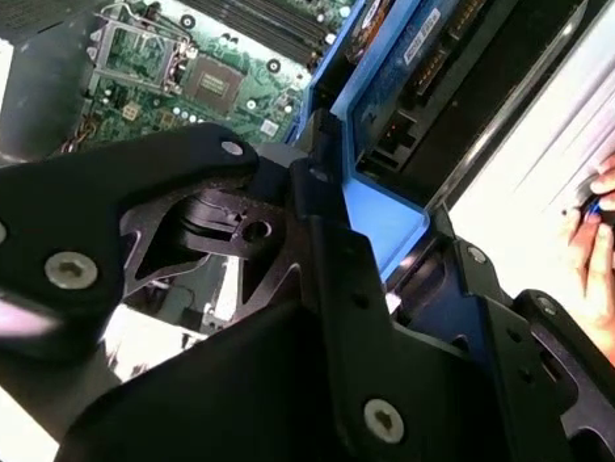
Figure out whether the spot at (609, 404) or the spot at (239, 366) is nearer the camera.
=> the spot at (239, 366)
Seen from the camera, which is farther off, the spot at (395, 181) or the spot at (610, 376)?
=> the spot at (395, 181)
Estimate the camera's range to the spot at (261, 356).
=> 76 mm
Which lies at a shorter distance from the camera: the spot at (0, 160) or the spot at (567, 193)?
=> the spot at (0, 160)
